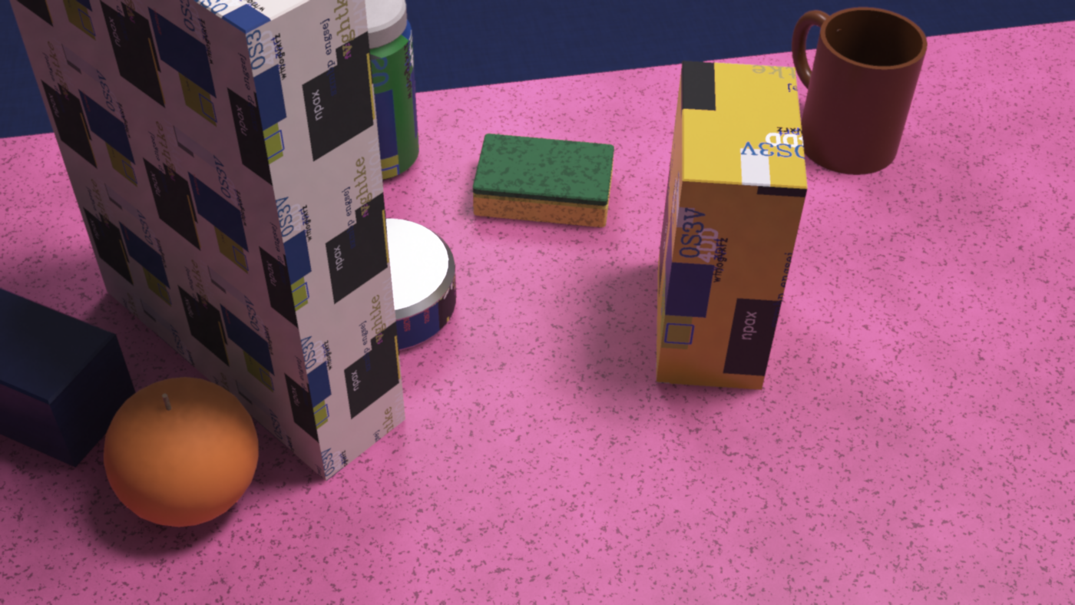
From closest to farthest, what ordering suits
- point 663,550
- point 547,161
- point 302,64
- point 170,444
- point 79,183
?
point 302,64, point 170,444, point 663,550, point 79,183, point 547,161

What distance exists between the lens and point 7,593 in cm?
63.6

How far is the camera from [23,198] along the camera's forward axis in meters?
0.835

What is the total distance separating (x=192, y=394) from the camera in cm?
63.7

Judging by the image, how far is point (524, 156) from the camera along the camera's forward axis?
833 mm

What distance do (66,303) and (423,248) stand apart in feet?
0.722

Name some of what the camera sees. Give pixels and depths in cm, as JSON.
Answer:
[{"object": "box", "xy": [728, 223], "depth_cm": 64.1}]

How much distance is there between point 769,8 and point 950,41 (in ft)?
4.365

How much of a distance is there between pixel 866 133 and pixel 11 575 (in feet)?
1.891

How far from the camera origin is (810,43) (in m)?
2.189

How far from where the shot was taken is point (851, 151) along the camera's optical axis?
0.850 metres

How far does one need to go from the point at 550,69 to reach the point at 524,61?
49 mm

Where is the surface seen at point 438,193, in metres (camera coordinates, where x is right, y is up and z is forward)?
(-0.065, 0.073, 0.845)

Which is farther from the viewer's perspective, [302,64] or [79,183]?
[79,183]

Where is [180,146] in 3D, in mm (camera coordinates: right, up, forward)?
(-162, 71, 577)

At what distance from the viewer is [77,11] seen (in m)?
0.575

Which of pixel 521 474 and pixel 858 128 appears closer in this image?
pixel 521 474

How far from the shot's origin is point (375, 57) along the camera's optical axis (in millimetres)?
775
